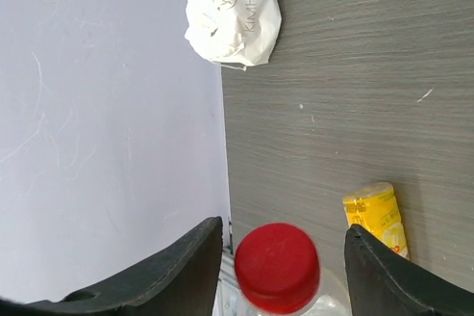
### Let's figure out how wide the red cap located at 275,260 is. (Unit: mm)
About 31 mm.

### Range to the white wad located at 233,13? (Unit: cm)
53.4 cm from the camera.

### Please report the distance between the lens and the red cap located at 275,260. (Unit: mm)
It's about 137 mm away.

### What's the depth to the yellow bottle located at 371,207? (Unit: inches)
The depth is 18.2 in.

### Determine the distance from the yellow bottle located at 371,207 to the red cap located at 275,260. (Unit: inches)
Roughly 13.5 in in a straight line.

